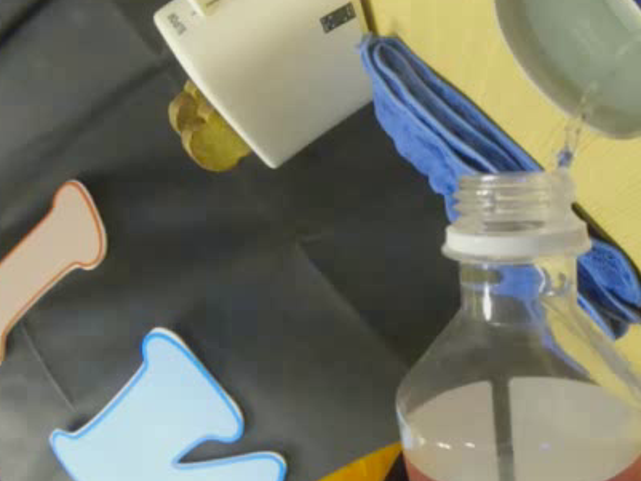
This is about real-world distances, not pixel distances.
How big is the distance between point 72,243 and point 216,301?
0.250 metres

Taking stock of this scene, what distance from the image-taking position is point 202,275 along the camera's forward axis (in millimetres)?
598

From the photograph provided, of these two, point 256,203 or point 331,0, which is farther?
point 256,203

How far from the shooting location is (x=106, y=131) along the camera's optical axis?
2.263 feet

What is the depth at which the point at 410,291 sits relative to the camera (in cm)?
54.7

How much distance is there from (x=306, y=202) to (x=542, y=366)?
50.6cm

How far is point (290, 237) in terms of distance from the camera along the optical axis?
0.583 metres

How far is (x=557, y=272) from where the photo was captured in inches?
3.85

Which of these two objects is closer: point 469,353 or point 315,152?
point 469,353

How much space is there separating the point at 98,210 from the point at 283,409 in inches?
14.97

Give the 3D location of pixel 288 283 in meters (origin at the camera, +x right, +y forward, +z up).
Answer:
(-0.037, 0.572, -0.054)

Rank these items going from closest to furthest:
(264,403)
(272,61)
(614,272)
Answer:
(614,272) < (272,61) < (264,403)

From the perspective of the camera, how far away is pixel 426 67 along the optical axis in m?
0.425

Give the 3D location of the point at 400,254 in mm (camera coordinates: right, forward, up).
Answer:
(88, 559, -18)

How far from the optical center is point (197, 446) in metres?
0.550

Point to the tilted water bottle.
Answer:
[523,477]

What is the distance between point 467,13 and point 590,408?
12.15 inches

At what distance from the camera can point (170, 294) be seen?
603 millimetres
